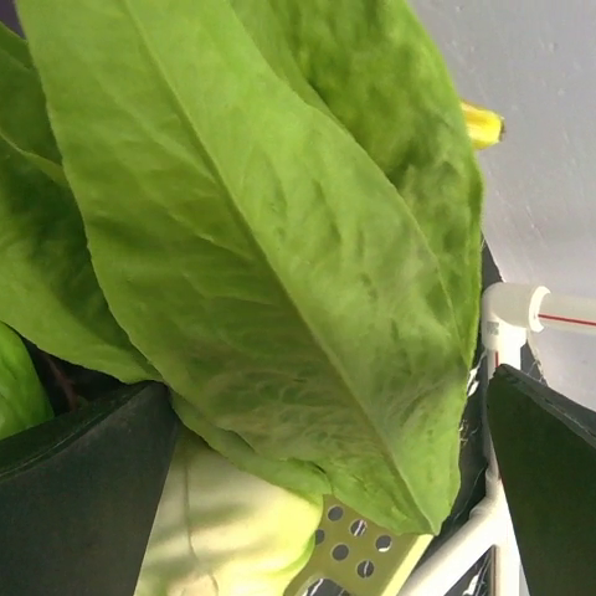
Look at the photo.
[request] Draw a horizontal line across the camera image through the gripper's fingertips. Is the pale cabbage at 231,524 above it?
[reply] no
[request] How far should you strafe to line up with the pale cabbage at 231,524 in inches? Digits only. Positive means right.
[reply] -1.2
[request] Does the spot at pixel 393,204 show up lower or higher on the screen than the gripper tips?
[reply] higher
